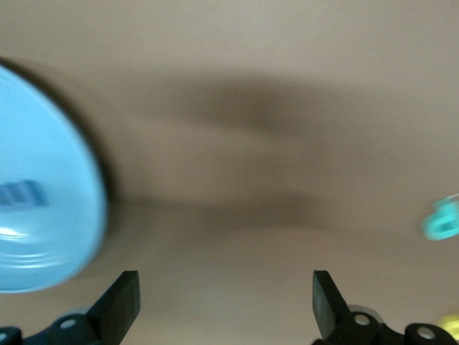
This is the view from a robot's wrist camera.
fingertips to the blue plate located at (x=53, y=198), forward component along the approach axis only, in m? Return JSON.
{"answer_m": 0.074}
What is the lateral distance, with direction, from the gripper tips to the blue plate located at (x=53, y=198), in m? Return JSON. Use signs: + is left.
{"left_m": 0.144}
